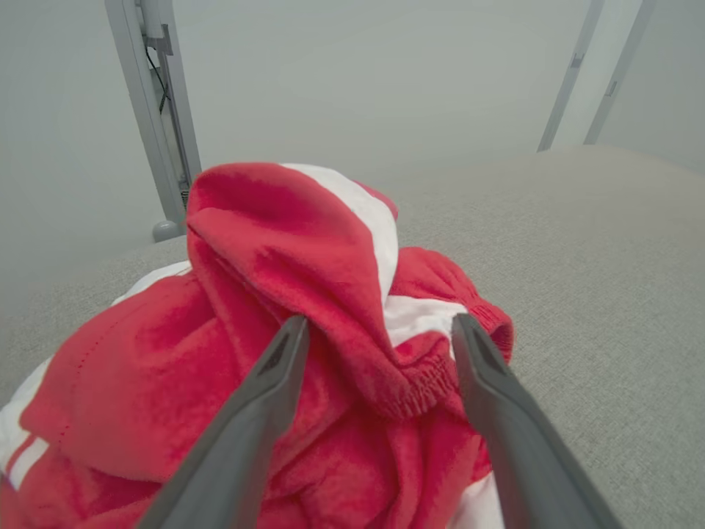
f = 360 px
<question>Depth estimate for the spot at (637, 405), please. Measure in centimetres.</question>
<answer>18.0 cm.</answer>
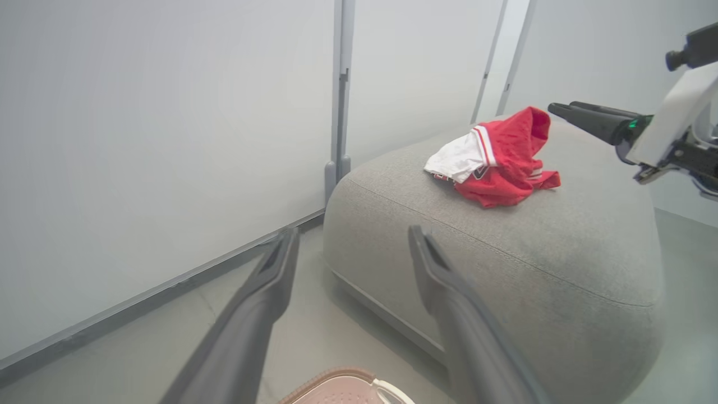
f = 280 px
<question>Depth estimate for the upright post at (340, 112), please. Measure in centimetres.</question>
<answer>81.6 cm.</answer>
